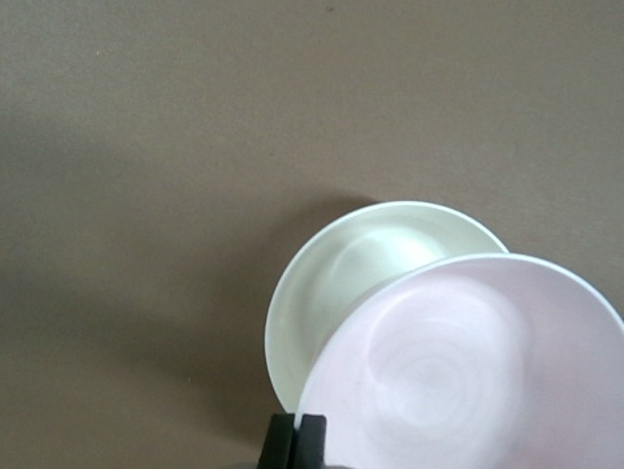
In this picture, how far from the camera is pixel column 431, row 299? In cm, please. 18.9
How far back from the lens is pixel column 57, row 119? In cm, please. 23.9
Guess how far pixel column 413, row 113 is from the lens. In cm, please. 25.0
How far does the camera sit from pixel column 607, row 27? In cm, please. 25.4
Ranking pixel column 269, row 233 and pixel column 590, row 417 by distance from the camera, which comes out farther? pixel column 269, row 233
How far does the camera sit from pixel column 349, row 219? In cm, please. 23.5
